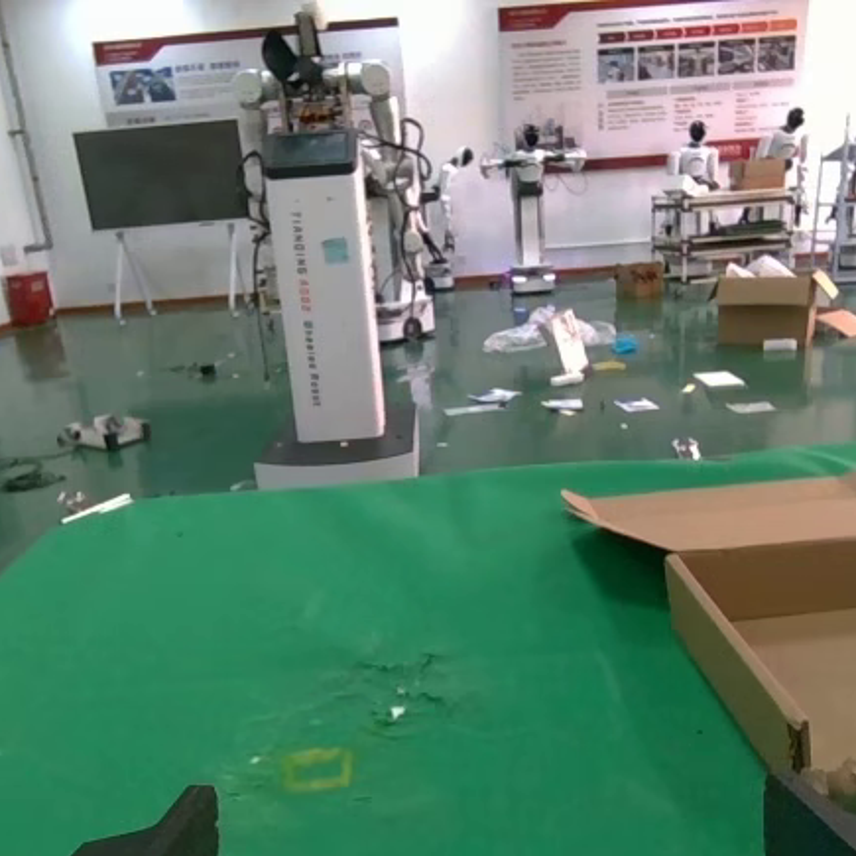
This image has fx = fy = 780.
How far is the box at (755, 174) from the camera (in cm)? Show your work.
Actual span ≈ 36.9 cm
Endpoints: (730, 176), (785, 172)
Apparent span = √((785 − 730)² + (176 − 172)²) = 55 px
Depth = focal length × actual span ÷ apparent span = 780 × 36.9 ÷ 55 = 523.3 cm
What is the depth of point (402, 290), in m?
4.64
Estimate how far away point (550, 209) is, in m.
6.13
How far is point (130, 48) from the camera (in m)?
5.79
